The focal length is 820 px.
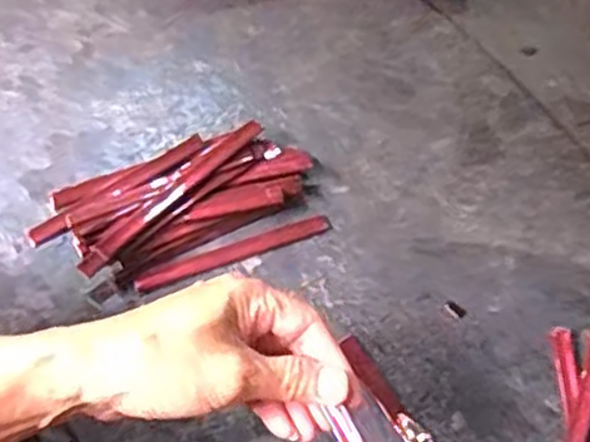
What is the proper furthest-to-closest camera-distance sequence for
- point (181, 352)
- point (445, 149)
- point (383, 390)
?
point (445, 149), point (383, 390), point (181, 352)

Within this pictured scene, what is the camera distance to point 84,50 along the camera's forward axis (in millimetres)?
658

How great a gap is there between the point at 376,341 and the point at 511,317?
0.10 meters

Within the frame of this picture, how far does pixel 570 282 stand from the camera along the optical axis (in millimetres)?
596

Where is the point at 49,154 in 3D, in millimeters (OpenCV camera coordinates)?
(-189, -51, 618)

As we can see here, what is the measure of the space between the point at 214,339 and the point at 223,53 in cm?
33.2

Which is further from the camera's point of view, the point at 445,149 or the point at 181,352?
the point at 445,149

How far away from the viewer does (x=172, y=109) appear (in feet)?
2.10

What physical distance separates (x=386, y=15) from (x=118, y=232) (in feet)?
0.94

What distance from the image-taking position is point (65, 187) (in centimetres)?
60.3

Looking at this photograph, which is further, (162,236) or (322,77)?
(322,77)

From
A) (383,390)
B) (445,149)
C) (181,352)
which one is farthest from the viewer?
(445,149)

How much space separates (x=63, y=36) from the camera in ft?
2.17

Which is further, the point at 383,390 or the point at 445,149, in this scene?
the point at 445,149

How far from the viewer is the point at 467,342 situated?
1.902 ft

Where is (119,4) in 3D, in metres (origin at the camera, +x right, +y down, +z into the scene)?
(-0.150, -0.185, 0.682)

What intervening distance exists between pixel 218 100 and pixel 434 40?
0.18 meters

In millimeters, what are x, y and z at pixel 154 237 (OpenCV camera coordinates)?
(-99, 11, 574)

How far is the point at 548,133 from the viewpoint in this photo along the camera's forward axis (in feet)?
2.10

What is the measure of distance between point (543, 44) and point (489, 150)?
133mm

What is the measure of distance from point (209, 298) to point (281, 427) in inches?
3.09

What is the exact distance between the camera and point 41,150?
0.62 metres

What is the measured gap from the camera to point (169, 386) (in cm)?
38.4
